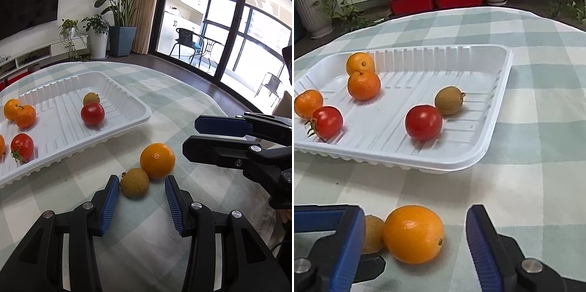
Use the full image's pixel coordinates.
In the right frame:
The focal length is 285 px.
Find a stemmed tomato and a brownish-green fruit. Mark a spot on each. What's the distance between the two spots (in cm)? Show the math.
Stemmed tomato: pixel (327, 121), depth ≈ 26.9 cm
Brownish-green fruit: pixel (450, 100), depth ≈ 25.2 cm
Offset across the image ≈ 11.8 cm
Depth offset = 26.9 - 25.2 = 1.7 cm
Straight-line distance = √(offset across the image² + depth offset²) = √(11.8² + 1.7²) = 11.9 cm
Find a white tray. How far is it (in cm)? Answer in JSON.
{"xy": [488, 139], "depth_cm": 18.4}
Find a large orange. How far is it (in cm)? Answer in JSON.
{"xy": [414, 234], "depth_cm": 14.7}
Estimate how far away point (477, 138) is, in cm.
23.1
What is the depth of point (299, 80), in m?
0.378
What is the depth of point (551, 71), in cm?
28.6
